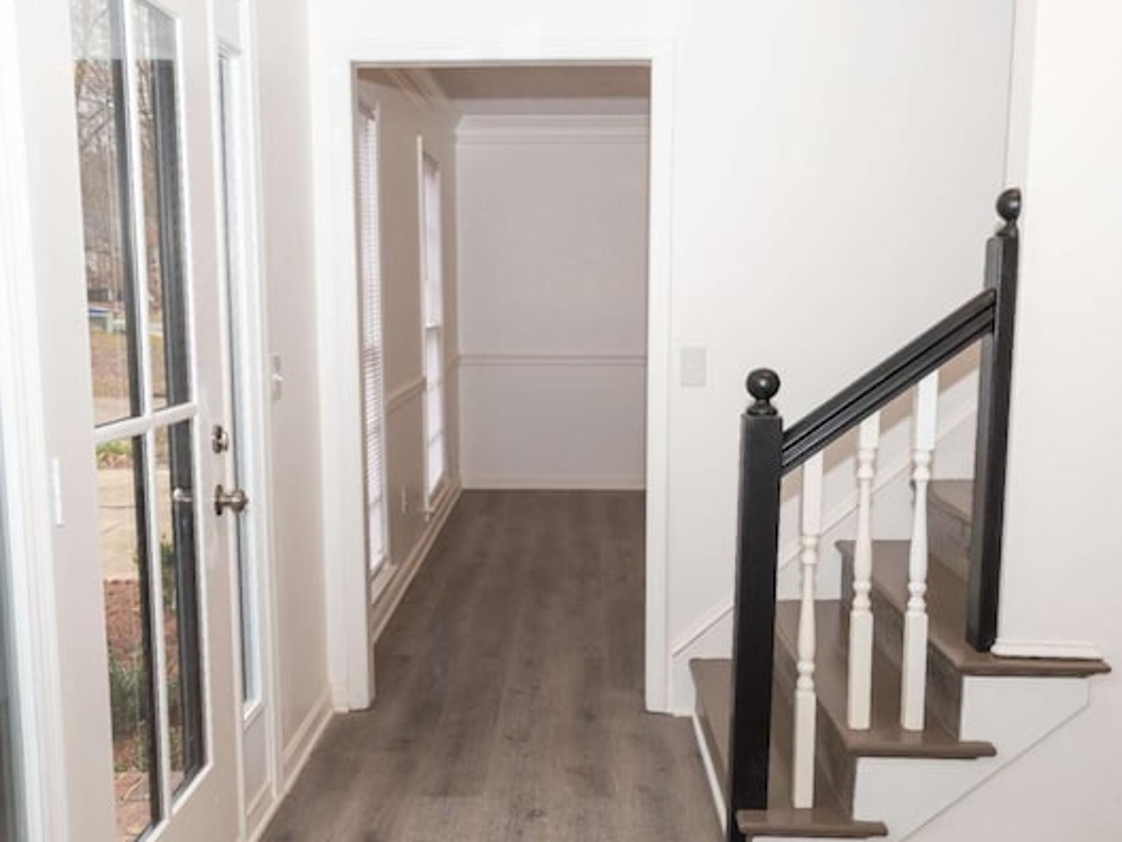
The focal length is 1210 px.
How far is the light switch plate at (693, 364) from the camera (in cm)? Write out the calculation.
Edges: (693, 345), (692, 388)
Real span ≈ 13.0 cm
Apparent span = sqrt((693 - 692)^2 + (388 - 345)^2) = 43 px
Depth = focal length * real span / apparent span = 1210 * 13.0 / 43 = 365.8 cm
